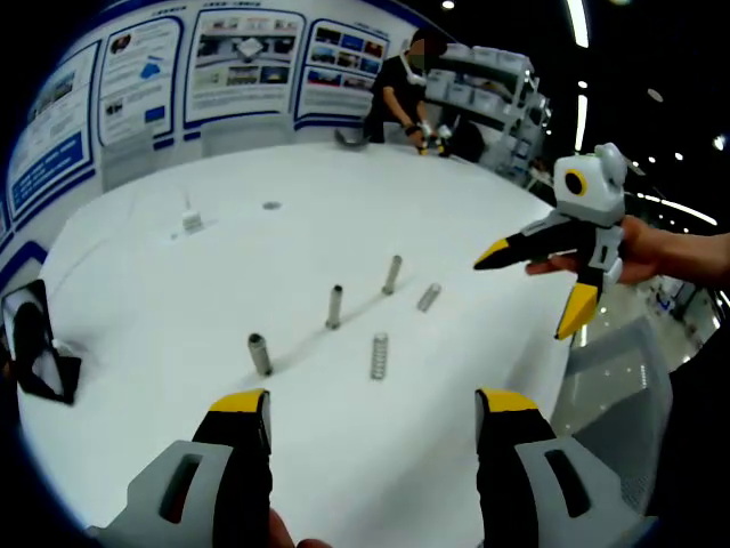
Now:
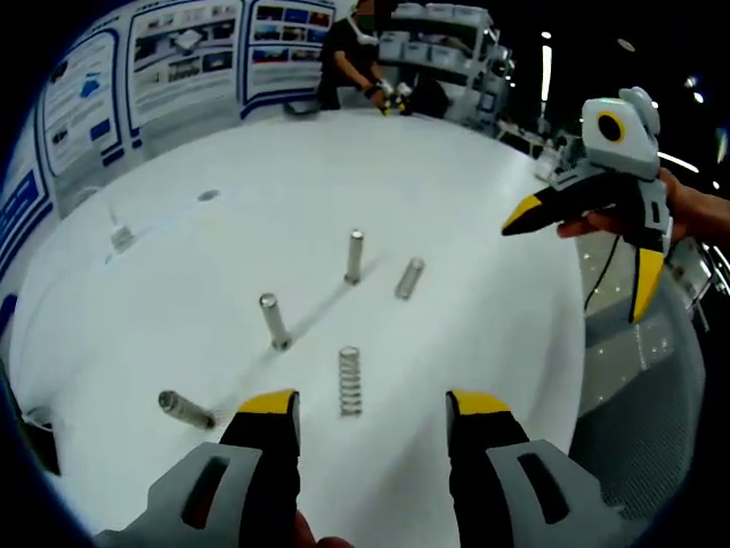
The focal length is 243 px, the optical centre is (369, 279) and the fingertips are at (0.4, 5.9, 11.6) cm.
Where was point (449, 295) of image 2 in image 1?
[456, 314]
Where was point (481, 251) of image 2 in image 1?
[487, 285]
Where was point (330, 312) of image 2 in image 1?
[368, 312]
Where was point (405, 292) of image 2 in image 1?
[424, 307]
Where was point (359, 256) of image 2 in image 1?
[396, 274]
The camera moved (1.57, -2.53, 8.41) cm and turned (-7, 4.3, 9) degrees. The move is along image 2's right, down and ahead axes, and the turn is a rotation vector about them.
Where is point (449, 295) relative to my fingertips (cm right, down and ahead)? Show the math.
Same point in image 1: (456, 314)
Lens distortion: small
With the camera's turn undone = (456, 314) rotated by (7, -4.3, -9) degrees = (437, 272)
Shift in y = 272 - 295 = -23 px
Pixels from centre = 272 - 279 = -7 px
Depth = (focal length * move down - pixels from centre * move ahead) / shift = (243 * (-2.53) - (-7) * 8.41) / (-23) = (-614.79 - (-58.87)) / (-23) = -555.92 / (-23) = 24.2 cm
Right of the camera ≈ 8.4 cm
Down from the camera ≈ 1.6 cm
Offset = (right, down, depth) - fingertips = (8.4, 1.6, 24.2) - (0.4, 5.9, 11.6) = (8.0, -4.3, 12.6) cm
If I closed now, would that point be between the fingertips? no
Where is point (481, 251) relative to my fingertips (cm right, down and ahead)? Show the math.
Same point in image 1: (487, 285)
Lens distortion: too large to triangulate
Depth by eye ≈ 30.7 cm
Right of the camera ≈ 15.5 cm
Down from the camera ≈ -3.9 cm
Offset = (right, down, depth) - fingertips = (15.5, -3.9, 30.7) - (0.4, 5.9, 11.6) = (15.1, -9.8, 19.1) cm
If I closed now, would that point be between the fingertips? no
